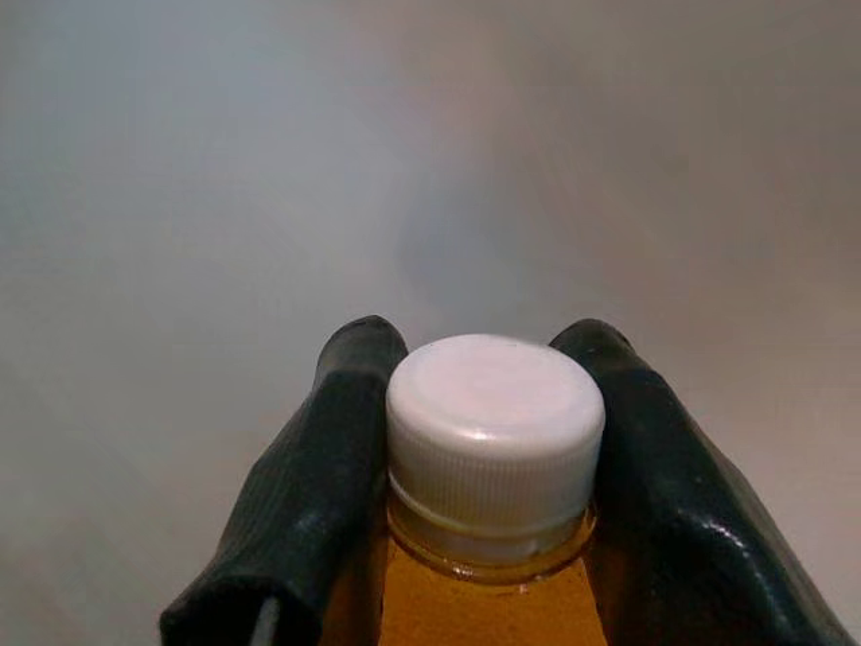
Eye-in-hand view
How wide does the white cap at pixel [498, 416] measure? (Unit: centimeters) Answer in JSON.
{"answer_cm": 2.4}
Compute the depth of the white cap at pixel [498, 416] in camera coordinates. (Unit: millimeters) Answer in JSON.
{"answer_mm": 63}
